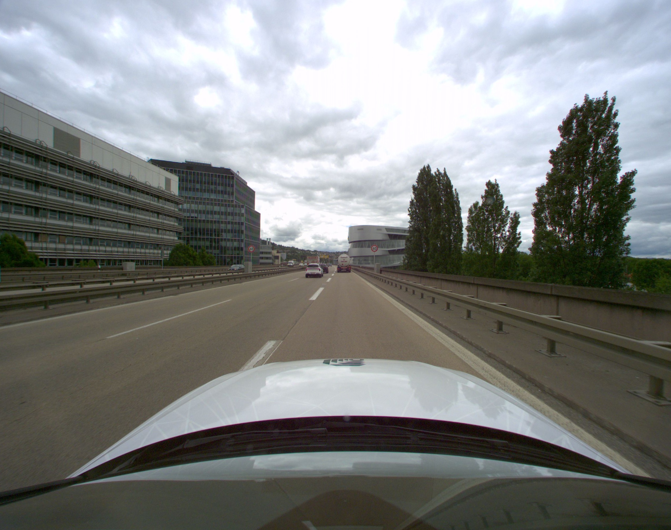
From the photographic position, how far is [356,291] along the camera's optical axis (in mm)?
14130

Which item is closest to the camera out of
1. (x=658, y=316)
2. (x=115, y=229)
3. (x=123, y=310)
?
(x=658, y=316)

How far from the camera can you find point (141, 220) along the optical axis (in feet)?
203

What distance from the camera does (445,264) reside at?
34.8 metres

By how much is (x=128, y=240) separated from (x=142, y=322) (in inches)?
2683

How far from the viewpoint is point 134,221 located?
5939cm

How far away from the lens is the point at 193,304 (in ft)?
33.1

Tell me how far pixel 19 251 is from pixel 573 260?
1919 inches

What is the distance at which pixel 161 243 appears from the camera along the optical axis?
68.5m

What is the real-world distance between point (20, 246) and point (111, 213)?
33033 mm

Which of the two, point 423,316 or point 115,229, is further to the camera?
point 115,229

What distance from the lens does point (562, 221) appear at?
54.1 ft

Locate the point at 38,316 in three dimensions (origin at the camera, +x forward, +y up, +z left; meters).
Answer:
(7.49, -1.56, 9.01)

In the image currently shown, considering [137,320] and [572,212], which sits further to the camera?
[572,212]

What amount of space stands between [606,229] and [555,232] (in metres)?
3.04

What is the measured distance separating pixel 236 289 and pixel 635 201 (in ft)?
83.6

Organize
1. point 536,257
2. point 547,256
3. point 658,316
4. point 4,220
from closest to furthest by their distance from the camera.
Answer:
point 658,316 < point 547,256 < point 536,257 < point 4,220

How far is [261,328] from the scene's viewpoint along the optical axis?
608 cm

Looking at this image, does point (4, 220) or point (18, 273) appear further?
point (4, 220)

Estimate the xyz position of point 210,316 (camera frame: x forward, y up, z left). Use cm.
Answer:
(751, -158, 390)

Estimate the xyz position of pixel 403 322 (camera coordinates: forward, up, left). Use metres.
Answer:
(6.64, -1.53, -1.67)

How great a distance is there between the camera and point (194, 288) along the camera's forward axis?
629 inches

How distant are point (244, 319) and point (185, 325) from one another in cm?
142
